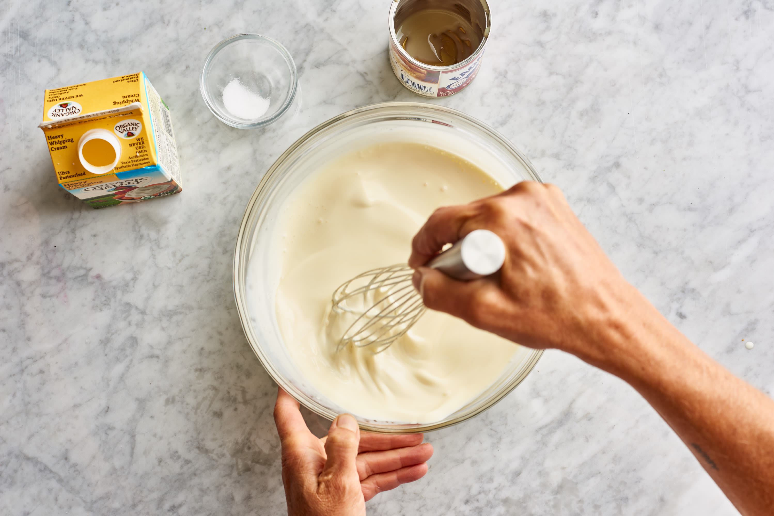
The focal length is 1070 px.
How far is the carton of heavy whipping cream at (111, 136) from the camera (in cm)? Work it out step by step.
Opposite edges: (50, 154), (173, 130)
Actual size ≈ 8.9 cm
Size in pixels = √((173 - 50)² + (154 - 130)²) = 125 px
Depth = focal length · actual size / size in pixels = 1070 · 8.9 / 125 = 76.2 cm
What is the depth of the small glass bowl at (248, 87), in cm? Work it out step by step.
Opposite edges: (200, 81), (297, 81)
Actual size ≈ 7.3 cm
Size in pixels = 297 - 200 = 97 px
Depth = focal length · actual size / size in pixels = 1070 · 7.3 / 97 = 80.5 cm
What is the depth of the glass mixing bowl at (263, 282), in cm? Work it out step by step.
Opposite edges: (387, 101), (387, 432)
Actual size ≈ 24.2 cm
Size in pixels = 432 - 101 = 331 px
Depth = focal length · actual size / size in pixels = 1070 · 24.2 / 331 = 78.2 cm
